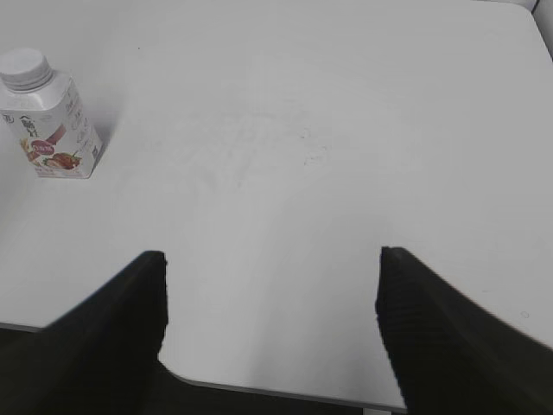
Question: Which object, the spot at pixel (145,246) or the spot at pixel (306,128), has more distance to the camera?
Answer: The spot at pixel (306,128).

Question: how far is the spot at pixel (493,222) from the spot at pixel (251,382) in real life
Answer: 27.0cm.

Question: Quick check: how far is the spot at pixel (498,226) from the spot at pixel (310,108)?
Answer: 24.0cm.

Question: Answer this for the image: the spot at pixel (369,100) closer to the camera than the spot at pixel (251,382)?
Answer: No.

Question: In this picture, how far from the camera is the spot at pixel (493,222)?
Answer: 41.2cm.

Question: How much distance lies between the spot at pixel (369,100) and the spot at pixel (145,246), point to point?
Answer: 31.1cm.

